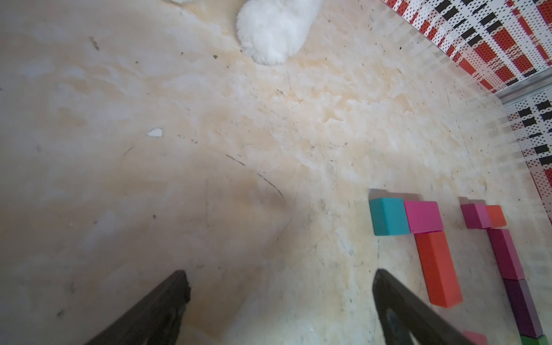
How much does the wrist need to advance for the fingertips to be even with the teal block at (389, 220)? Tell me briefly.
Around 66 millimetres to go.

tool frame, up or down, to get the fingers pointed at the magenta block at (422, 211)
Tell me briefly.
Move the gripper down.

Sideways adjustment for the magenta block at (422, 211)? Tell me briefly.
Best guess: 141 millimetres to the right.

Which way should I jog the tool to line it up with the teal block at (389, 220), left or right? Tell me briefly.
My answer: right.

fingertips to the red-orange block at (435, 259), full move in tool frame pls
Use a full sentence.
Move the gripper 146 millimetres to the right, 63 millimetres down and 64 millimetres forward.

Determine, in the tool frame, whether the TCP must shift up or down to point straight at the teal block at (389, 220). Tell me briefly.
Move the gripper down.

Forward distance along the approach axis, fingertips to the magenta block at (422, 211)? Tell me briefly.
That'd be 91 millimetres.

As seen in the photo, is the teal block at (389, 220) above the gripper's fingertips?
Yes.

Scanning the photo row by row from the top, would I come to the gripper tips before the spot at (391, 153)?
No.

